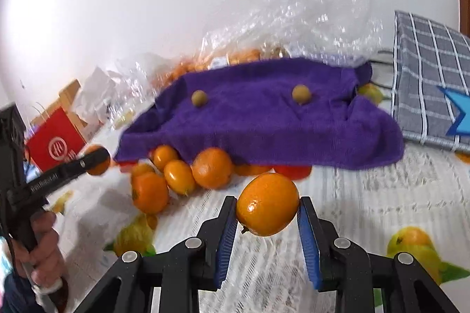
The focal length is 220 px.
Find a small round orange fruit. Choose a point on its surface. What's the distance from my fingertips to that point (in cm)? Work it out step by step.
Where the fingertips would meet: pixel (268, 207), depth ≈ 12.9 cm
Small round orange fruit: pixel (268, 203), depth ≈ 10.4 cm
Forward = object depth - fingertip depth = 10.4 - 12.9 = -2.5 cm
Right of the fingertips ≈ -0.1 cm
Down from the fingertips ≈ -0.9 cm
Distance = √(forward² + right² + down²) = √((-2.5)² + (-0.1)² + (-0.9)²) = 2.7 cm
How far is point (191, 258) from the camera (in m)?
0.07
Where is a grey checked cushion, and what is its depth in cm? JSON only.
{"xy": [434, 56], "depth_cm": 24.4}
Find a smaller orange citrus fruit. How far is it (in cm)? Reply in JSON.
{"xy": [179, 177], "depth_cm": 20.0}
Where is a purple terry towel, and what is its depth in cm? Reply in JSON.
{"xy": [250, 117], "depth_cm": 28.4}
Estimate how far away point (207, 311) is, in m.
0.12
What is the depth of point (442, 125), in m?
0.17
